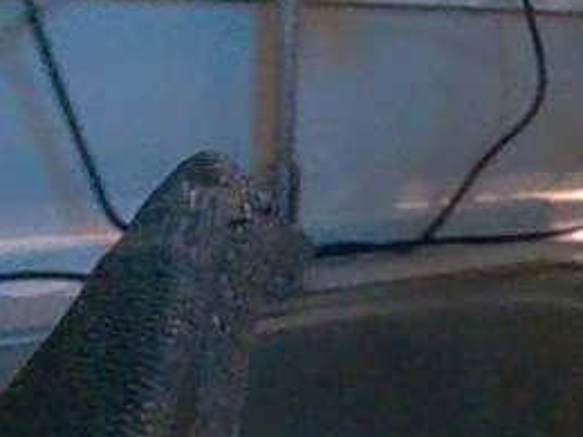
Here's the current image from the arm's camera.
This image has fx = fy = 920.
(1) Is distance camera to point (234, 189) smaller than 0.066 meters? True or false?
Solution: False
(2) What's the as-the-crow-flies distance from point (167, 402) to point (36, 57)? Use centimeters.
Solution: 53 centimeters or so.
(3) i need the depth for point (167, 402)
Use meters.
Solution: Roughly 0.07 meters.
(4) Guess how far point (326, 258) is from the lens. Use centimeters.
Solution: 69 centimeters or so.
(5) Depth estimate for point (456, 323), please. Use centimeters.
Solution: About 63 centimeters.
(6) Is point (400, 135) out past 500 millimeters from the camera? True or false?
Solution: True
